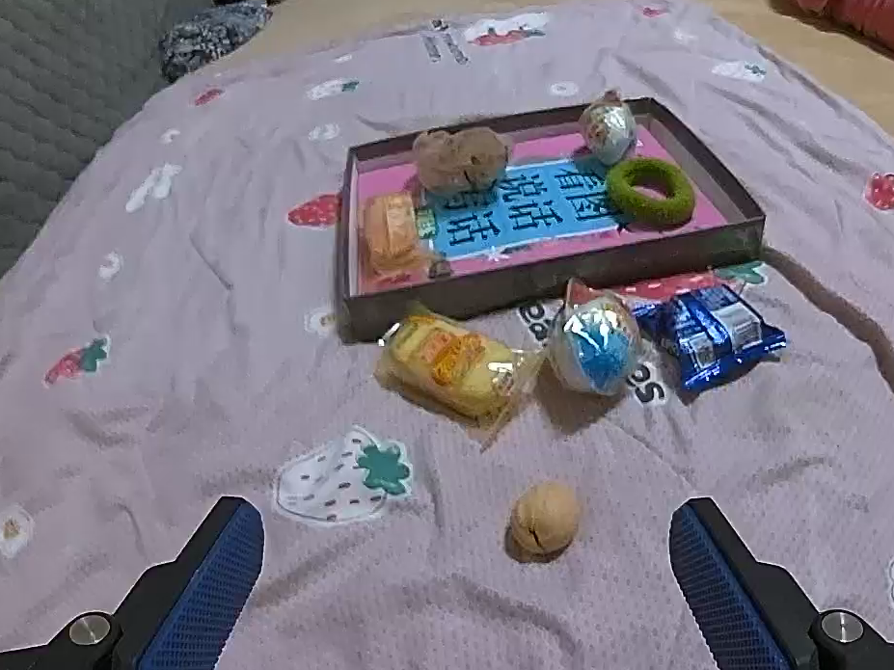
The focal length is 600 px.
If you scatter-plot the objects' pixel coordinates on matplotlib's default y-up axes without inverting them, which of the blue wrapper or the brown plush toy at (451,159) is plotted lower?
the brown plush toy
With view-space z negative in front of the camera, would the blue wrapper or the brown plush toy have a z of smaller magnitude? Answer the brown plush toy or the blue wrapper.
the blue wrapper
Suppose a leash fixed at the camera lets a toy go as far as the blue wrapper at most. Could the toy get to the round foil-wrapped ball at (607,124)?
no
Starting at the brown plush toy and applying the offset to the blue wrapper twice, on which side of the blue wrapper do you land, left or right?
right
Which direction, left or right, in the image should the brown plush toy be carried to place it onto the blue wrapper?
right
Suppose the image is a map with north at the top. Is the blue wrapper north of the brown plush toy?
no
